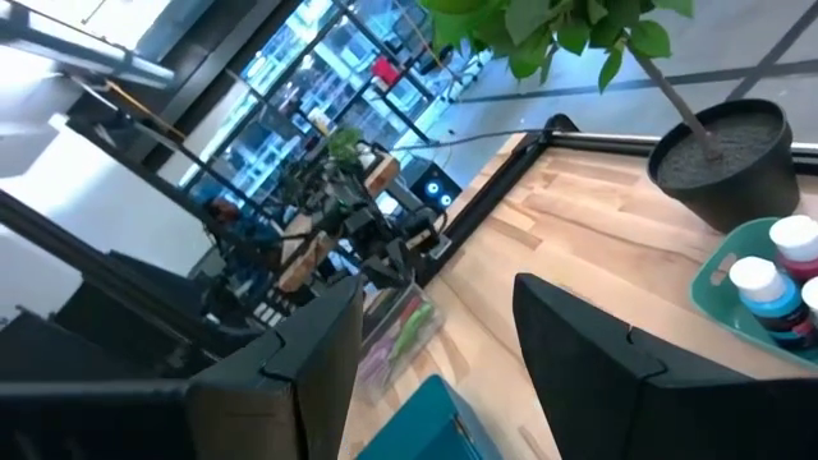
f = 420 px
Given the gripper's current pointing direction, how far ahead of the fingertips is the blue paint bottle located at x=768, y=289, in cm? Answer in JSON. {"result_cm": 15.9}
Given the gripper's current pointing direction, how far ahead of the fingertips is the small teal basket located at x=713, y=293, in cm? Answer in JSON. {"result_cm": 23.5}
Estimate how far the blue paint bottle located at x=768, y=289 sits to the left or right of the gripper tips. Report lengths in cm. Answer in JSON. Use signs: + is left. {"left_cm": -24.3}
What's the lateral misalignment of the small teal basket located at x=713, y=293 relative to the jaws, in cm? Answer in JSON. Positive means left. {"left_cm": -26.8}
